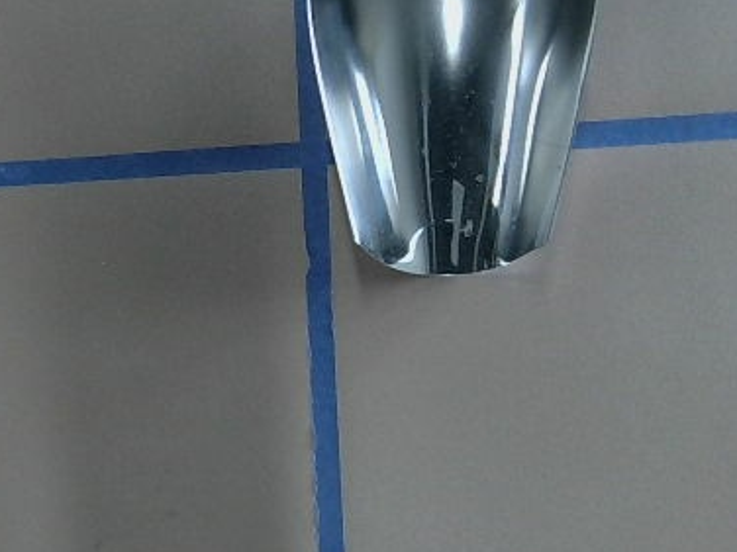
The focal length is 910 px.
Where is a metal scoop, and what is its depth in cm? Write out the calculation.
Position in the image: (455, 65)
Opposite edges: (310, 34), (590, 34)
Span in pixels = 590 - 310 = 280 px
Actual span ≈ 9.5 cm
Distance = focal length · actual span / span in pixels = 910 · 9.5 / 280 = 30.9 cm
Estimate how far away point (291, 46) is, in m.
0.355
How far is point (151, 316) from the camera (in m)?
0.361
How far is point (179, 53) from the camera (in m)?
0.360
